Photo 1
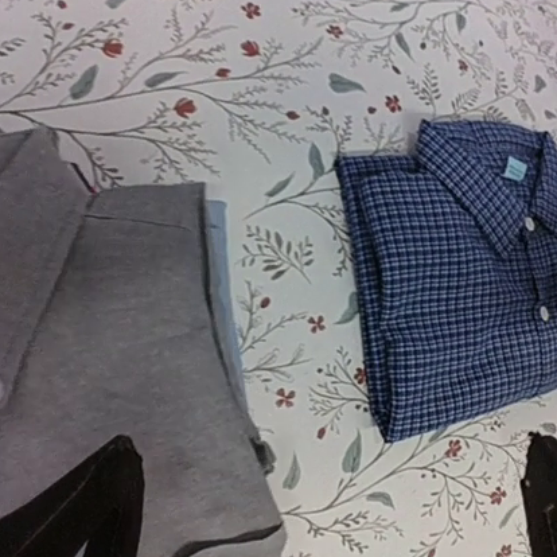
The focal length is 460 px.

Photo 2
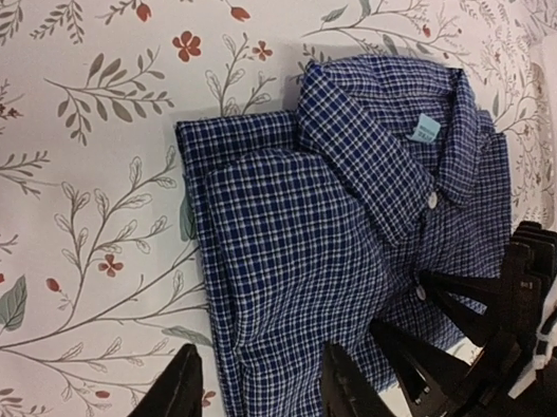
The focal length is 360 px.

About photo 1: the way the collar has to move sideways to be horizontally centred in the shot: left.
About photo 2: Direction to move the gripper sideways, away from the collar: left.
